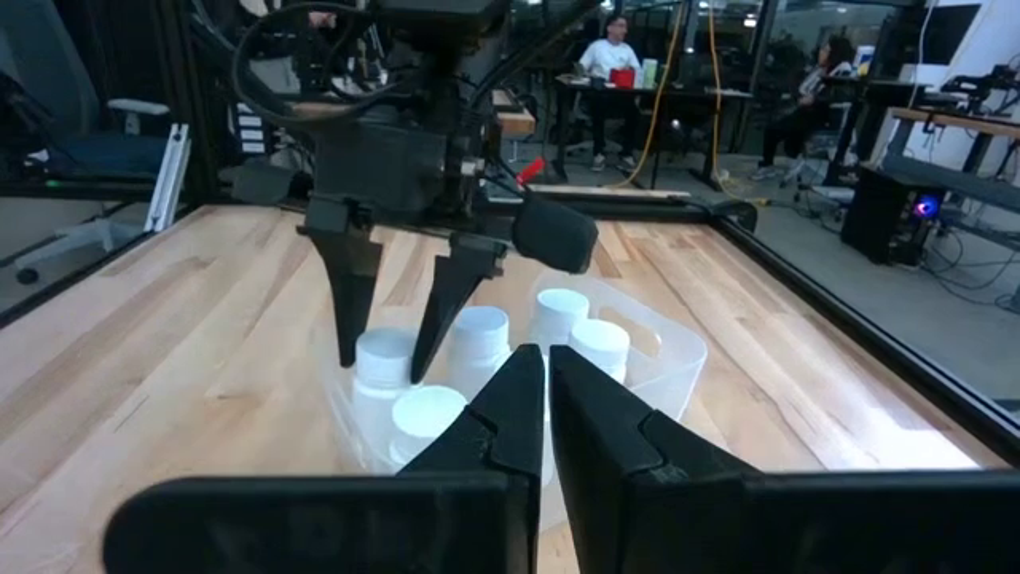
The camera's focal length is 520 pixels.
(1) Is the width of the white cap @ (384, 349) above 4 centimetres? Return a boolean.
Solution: false
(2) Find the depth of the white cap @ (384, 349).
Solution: 11.1 inches
